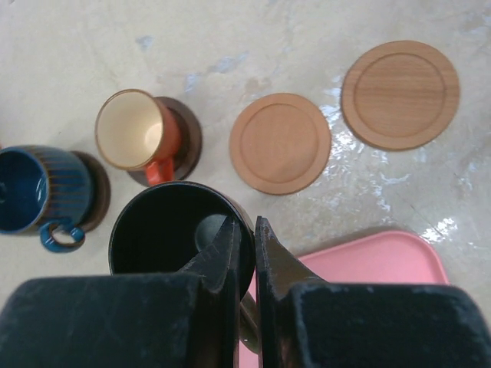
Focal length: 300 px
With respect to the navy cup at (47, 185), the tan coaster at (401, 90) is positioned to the right in the frame.
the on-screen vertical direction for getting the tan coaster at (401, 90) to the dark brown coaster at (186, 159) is down
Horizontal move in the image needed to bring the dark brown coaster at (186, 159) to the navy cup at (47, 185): left.
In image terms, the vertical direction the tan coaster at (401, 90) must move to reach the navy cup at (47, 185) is down.
